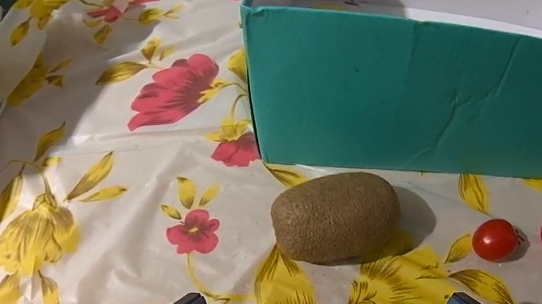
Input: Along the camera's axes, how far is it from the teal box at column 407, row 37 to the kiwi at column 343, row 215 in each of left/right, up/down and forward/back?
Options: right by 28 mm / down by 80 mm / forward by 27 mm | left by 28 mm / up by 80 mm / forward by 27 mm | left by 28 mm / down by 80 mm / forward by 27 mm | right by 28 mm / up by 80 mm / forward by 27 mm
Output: left by 28 mm / down by 80 mm / forward by 27 mm
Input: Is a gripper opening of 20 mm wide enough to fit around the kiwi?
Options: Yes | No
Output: No
